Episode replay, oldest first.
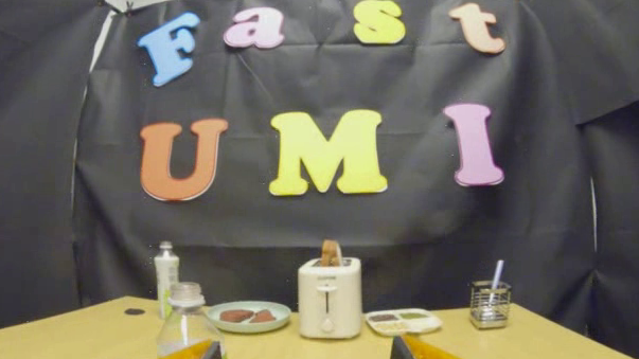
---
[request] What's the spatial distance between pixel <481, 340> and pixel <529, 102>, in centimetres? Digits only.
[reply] 91.4
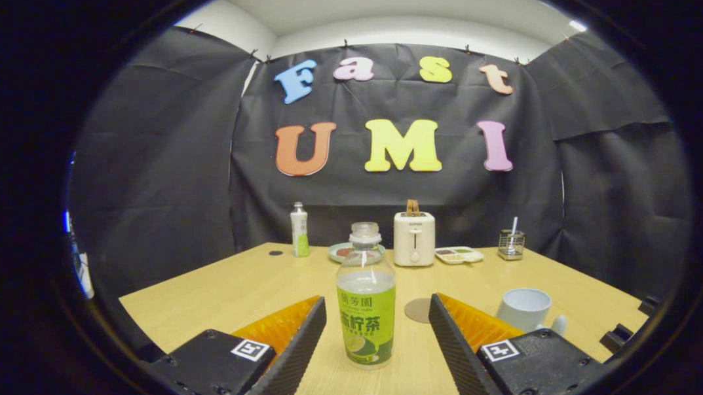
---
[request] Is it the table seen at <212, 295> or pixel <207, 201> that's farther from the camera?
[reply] pixel <207, 201>
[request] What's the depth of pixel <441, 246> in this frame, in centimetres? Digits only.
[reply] 82.7
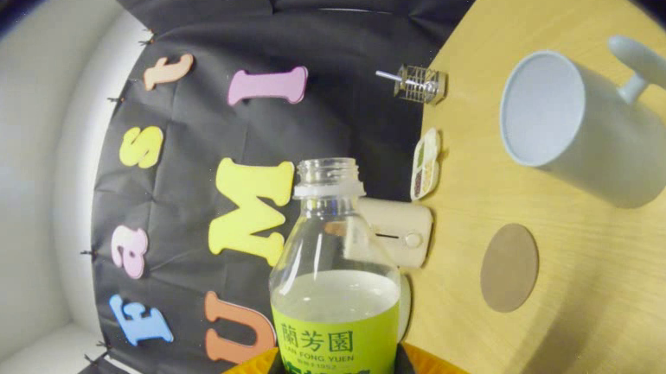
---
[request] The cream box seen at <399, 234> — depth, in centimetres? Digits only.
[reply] 49.3
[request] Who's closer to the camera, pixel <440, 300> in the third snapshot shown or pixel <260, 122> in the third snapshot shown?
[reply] pixel <440, 300> in the third snapshot shown
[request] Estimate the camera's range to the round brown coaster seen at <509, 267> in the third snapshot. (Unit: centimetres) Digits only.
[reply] 26.0
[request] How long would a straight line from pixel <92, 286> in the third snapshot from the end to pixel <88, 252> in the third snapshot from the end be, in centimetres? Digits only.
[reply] 13.5
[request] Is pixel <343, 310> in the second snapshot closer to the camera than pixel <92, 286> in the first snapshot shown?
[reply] yes
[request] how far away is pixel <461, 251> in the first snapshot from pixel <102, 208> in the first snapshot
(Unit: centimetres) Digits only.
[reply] 113.0
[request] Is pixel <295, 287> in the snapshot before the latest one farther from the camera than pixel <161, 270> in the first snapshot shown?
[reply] no
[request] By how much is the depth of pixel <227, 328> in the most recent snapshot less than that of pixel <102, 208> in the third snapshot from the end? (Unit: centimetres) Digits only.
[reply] 14.2
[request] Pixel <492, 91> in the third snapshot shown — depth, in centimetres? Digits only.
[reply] 36.9
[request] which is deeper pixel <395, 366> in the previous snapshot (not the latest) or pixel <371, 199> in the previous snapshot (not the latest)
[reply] pixel <371, 199> in the previous snapshot (not the latest)
